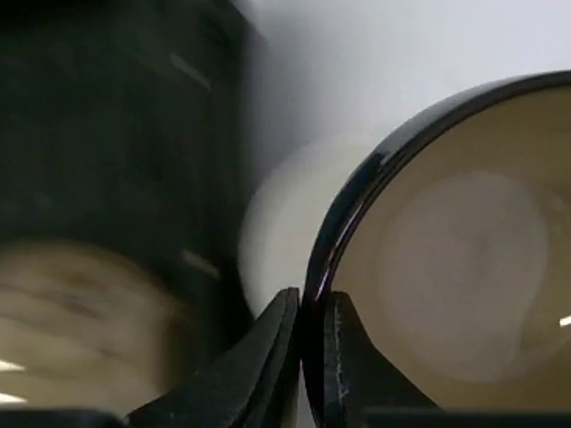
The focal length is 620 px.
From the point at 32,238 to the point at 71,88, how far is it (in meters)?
0.097

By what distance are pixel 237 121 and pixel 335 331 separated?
0.779 ft

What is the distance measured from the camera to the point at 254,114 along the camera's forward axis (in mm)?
398

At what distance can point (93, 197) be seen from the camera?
38.2cm

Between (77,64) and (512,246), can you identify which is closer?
(512,246)

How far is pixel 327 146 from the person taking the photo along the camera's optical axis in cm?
38.0

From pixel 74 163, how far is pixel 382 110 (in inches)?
7.60

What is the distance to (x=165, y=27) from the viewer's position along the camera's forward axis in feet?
0.924

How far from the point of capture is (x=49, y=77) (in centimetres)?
40.6

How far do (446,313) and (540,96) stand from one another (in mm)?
64

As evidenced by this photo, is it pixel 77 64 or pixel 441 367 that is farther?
pixel 77 64

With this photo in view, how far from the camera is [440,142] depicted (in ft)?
0.500

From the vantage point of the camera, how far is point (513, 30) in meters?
0.358

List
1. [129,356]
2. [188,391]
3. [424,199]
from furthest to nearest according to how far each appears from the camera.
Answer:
1. [129,356]
2. [424,199]
3. [188,391]

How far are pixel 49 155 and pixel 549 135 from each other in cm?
32.6

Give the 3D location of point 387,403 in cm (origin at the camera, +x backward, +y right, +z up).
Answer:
(-7.8, 1.3, -2.5)

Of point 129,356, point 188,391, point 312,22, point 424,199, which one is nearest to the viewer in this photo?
point 188,391

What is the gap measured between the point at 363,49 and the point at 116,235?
188mm

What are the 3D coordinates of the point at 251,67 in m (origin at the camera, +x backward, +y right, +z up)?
(-0.404, -0.022, 0.095)

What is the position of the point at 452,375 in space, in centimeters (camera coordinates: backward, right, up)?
(-17.2, 4.8, -4.6)

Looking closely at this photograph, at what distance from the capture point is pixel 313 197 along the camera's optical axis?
1.191ft

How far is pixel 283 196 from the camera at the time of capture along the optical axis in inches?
14.49

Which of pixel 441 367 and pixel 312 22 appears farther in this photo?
pixel 312 22
